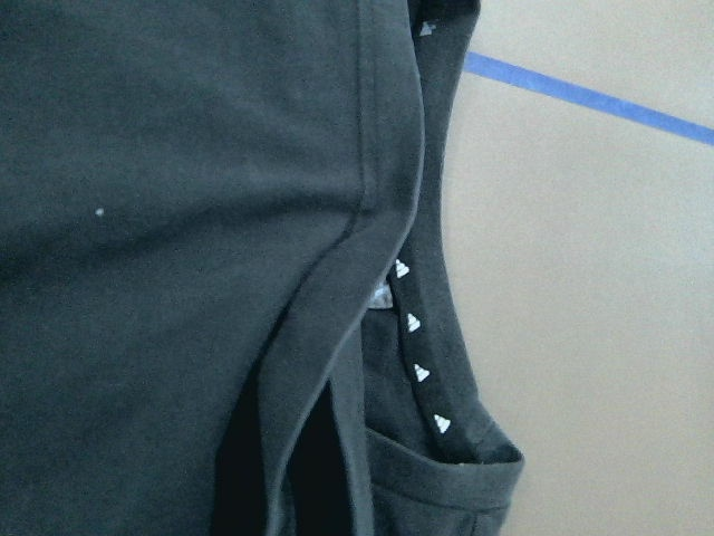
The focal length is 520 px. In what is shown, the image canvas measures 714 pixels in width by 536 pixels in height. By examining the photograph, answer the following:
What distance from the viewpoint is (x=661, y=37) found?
0.29 meters

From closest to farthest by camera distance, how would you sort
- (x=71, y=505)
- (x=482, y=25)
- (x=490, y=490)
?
1. (x=71, y=505)
2. (x=490, y=490)
3. (x=482, y=25)

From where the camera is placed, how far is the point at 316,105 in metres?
0.17

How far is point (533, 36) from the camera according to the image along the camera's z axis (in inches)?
9.51

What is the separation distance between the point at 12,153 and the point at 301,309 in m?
0.09

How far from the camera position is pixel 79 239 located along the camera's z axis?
0.14m

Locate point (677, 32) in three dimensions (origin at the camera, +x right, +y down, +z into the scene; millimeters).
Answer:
(183, -134, 295)

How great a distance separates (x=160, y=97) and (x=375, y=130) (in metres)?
0.07

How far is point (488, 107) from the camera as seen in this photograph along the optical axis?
0.22 m

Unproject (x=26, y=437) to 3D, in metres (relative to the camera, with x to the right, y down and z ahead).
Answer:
(-0.082, 0.042, 0.126)

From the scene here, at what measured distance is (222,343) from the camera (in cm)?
14.1

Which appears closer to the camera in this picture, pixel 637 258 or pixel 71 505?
pixel 71 505

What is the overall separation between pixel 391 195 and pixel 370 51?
0.175 ft

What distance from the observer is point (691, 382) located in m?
0.25

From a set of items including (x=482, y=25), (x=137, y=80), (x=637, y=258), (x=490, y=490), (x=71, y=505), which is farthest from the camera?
(x=637, y=258)

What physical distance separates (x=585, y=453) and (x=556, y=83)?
6.59 inches

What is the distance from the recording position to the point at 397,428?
177 mm

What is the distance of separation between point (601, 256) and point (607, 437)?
80mm

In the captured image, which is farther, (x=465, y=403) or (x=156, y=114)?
(x=465, y=403)

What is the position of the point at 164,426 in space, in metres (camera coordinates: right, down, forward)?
(-0.051, 0.042, 0.137)

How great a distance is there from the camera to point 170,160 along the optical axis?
0.15 meters

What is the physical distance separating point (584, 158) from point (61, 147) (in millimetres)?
215

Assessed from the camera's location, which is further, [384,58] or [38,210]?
[384,58]
